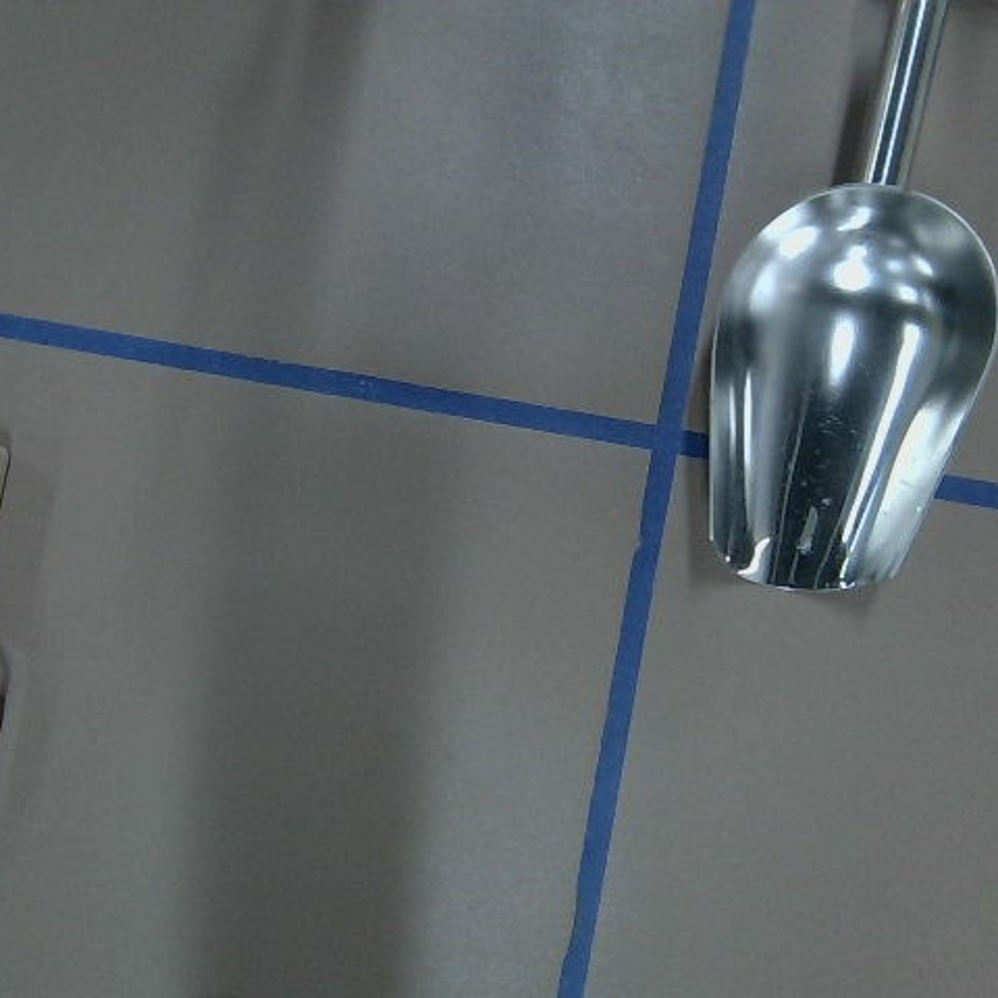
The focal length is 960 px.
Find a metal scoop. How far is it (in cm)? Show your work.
Location: (853, 385)
Endpoints: (746, 249), (995, 351)
Apparent size = sqrt((995 - 746)**2 + (351 - 249)**2) = 269 px
Physical size ~ 9.3 cm
Distance = focal length * physical size / apparent size = 960 * 9.3 / 269 = 33.2 cm
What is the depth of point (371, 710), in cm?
38.1
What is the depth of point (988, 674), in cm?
37.0
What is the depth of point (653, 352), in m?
0.382
